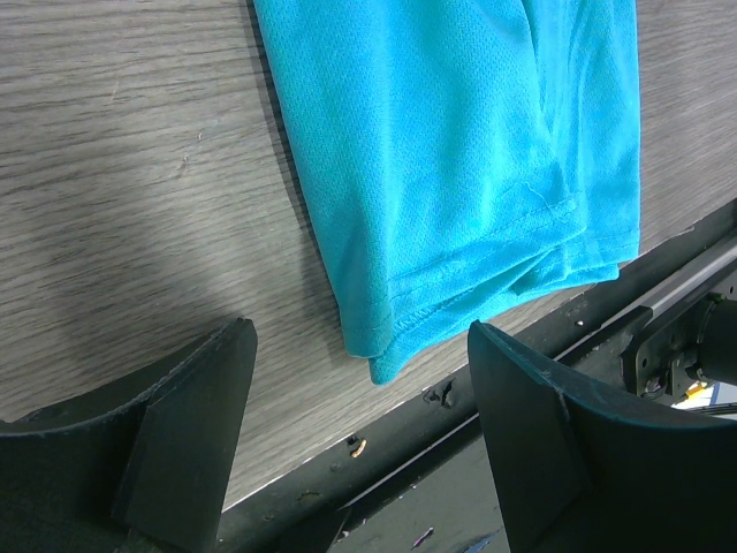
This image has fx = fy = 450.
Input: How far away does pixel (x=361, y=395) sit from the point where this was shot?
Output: 18.5 cm.
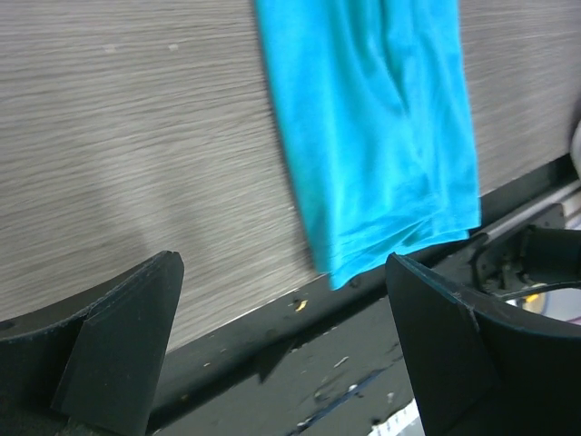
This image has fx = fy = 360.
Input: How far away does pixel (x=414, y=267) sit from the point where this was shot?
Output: 12.2 cm.
